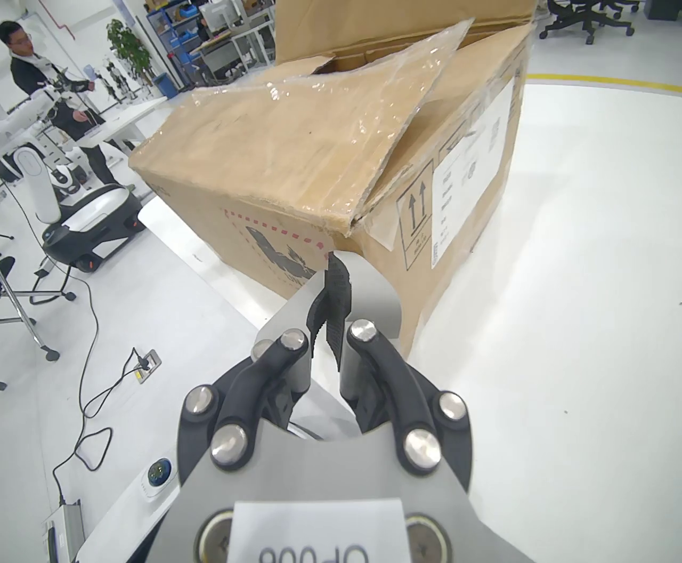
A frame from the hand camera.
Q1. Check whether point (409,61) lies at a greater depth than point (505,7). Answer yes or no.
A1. no

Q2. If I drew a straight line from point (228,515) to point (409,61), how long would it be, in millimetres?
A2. 198

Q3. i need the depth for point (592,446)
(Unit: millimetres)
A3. 144

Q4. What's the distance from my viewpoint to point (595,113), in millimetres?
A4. 315

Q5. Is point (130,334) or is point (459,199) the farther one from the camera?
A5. point (130,334)

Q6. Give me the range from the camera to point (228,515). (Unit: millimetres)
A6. 49

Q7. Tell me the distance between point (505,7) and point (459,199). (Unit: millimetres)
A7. 161

